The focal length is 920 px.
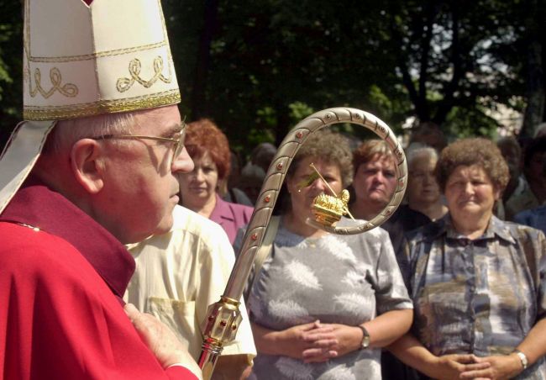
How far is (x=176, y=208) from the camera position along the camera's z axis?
379cm

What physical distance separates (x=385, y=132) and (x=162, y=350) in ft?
2.90

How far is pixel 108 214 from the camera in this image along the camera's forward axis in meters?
2.43

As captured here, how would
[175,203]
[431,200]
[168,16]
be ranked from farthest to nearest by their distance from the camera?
[168,16] > [431,200] > [175,203]

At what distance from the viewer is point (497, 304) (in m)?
4.80

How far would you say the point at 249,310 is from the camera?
462cm

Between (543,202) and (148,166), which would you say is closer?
(148,166)

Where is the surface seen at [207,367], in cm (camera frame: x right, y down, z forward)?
(-19, 51, 263)

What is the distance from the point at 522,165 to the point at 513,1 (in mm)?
4598

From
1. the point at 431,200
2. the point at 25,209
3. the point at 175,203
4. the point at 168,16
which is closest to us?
the point at 25,209

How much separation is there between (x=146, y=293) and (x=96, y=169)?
4.24 ft

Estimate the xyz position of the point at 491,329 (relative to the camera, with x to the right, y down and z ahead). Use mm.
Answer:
(1137, 726, 4789)

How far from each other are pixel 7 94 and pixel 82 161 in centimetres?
736

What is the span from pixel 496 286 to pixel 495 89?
8504 millimetres

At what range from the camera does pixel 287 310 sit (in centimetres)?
455

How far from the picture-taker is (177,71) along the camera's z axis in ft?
32.1

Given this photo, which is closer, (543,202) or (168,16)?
(543,202)

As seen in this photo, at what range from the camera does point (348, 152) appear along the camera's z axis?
16.5 ft

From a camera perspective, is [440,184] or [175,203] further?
[440,184]

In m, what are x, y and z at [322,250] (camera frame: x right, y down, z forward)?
(0.25, 0.31, 4.68)

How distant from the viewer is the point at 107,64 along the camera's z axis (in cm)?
248

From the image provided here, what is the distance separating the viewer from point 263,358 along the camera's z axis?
15.1 feet

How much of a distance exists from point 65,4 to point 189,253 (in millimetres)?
1453
